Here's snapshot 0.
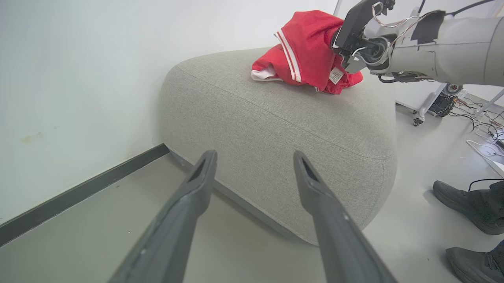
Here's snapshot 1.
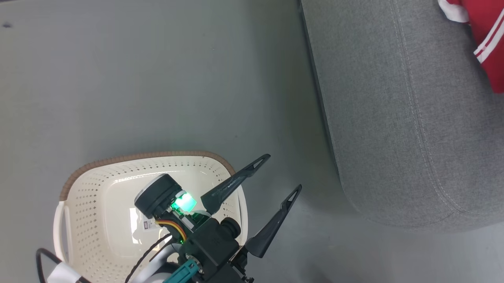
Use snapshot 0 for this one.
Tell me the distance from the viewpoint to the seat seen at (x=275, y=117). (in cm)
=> The distance between the lens and the seat seen at (x=275, y=117) is 35.5 cm.
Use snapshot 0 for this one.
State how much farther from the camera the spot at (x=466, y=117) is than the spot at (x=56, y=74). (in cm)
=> Subtracting the depth of the spot at (x=56, y=74) from that of the spot at (x=466, y=117) gives 158.2 cm.
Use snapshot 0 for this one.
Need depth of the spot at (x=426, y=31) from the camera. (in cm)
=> Measured from the camera, the spot at (x=426, y=31) is 25.3 cm away.
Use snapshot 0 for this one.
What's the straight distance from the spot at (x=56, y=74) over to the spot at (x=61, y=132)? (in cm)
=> Taking depth into account, the spot at (x=56, y=74) and the spot at (x=61, y=132) are 11.4 cm apart.
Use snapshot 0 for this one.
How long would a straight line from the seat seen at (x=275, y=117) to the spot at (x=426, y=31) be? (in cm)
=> The distance separating the seat seen at (x=275, y=117) and the spot at (x=426, y=31) is roughly 24.9 cm.
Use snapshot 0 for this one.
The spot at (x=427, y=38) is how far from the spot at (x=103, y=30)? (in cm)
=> The real-world distance between the spot at (x=103, y=30) and the spot at (x=427, y=38) is approximately 54.1 cm.
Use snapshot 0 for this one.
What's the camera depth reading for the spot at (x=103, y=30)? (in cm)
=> The photo places the spot at (x=103, y=30) at a depth of 34.4 cm.
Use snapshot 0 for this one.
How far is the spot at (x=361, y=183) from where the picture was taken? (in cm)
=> The spot at (x=361, y=183) appears at a camera distance of 32.4 cm.
